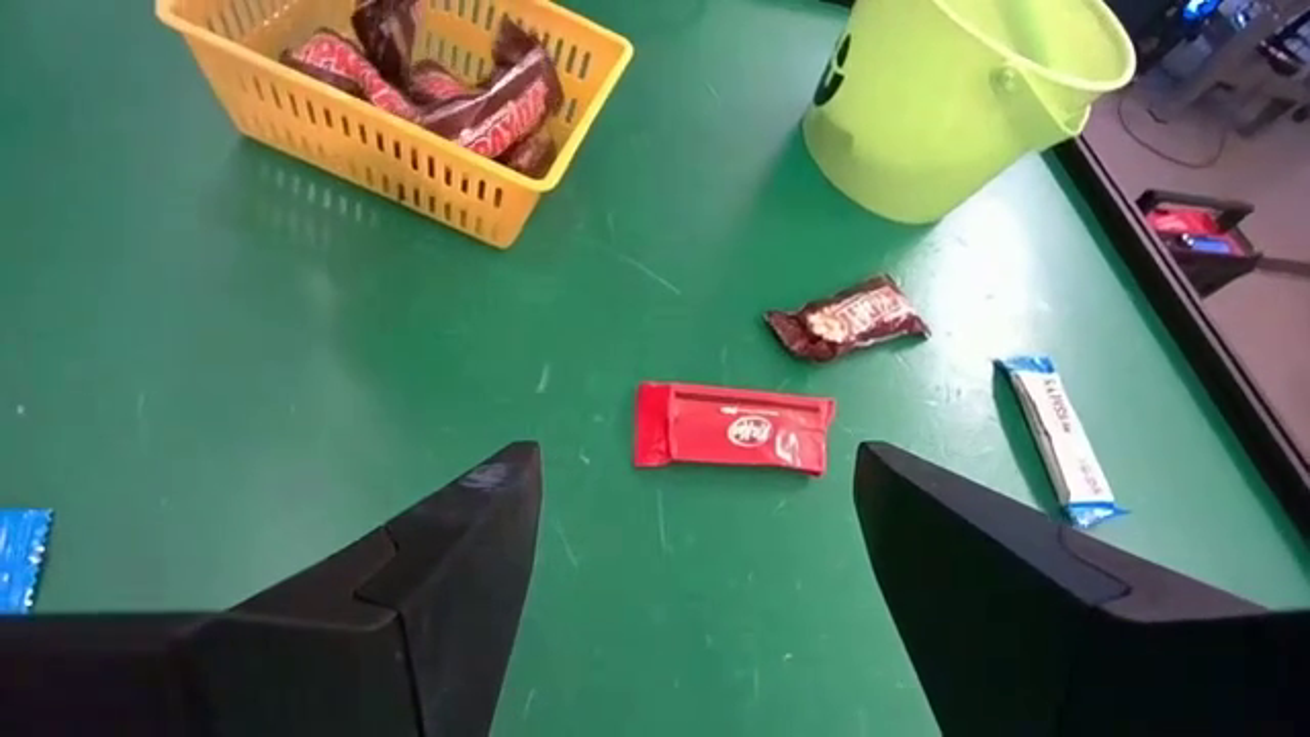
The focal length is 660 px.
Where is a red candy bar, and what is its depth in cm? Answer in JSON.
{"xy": [721, 426], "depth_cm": 27.3}
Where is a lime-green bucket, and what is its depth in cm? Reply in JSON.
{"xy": [963, 82], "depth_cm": 30.4}
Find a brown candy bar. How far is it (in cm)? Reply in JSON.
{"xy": [866, 316], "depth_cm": 33.1}
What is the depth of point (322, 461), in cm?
22.7
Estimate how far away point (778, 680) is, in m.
0.24
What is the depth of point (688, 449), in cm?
26.5
